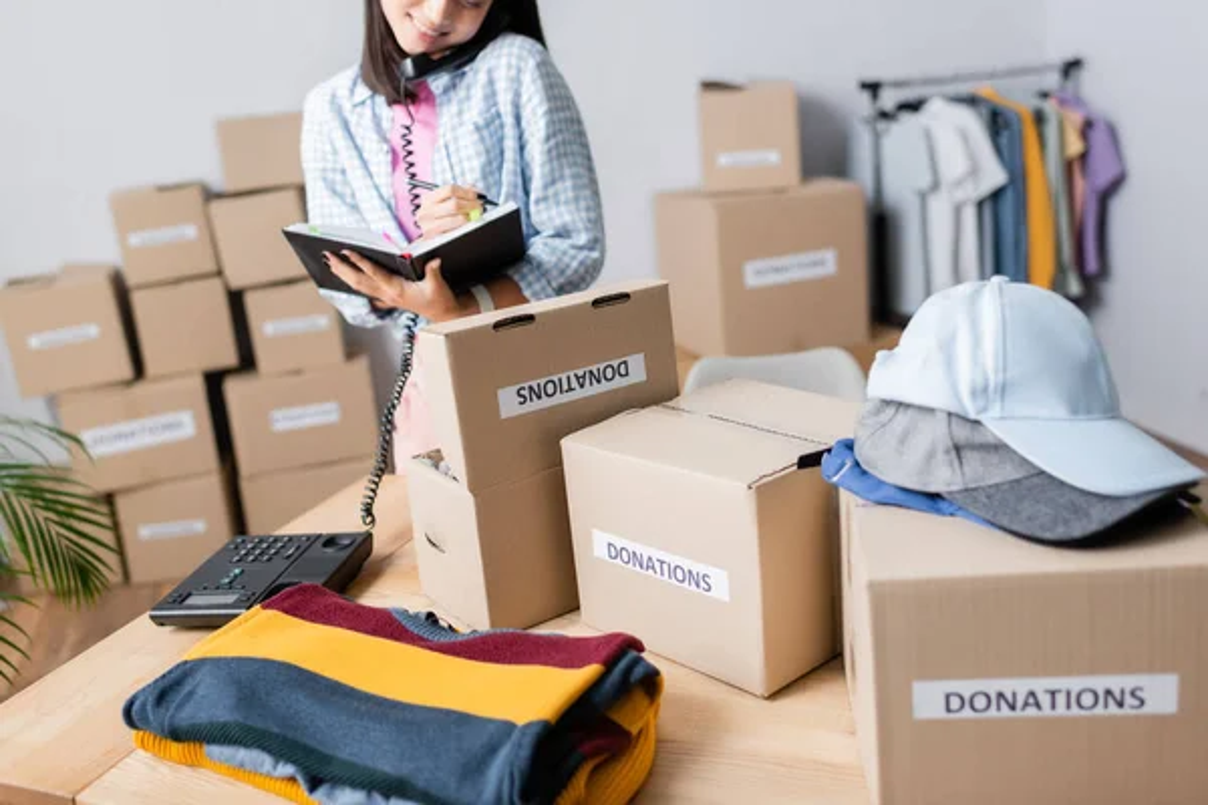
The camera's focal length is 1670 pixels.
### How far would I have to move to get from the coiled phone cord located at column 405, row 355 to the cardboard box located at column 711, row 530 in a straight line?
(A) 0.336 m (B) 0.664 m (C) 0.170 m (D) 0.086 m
(B) 0.664 m

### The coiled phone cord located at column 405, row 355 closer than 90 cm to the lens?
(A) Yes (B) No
(B) No

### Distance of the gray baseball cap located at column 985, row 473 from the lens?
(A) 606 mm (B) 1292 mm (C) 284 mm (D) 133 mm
(B) 1292 mm

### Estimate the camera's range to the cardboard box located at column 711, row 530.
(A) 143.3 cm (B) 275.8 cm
(A) 143.3 cm

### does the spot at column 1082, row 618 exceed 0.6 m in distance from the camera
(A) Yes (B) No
(A) Yes

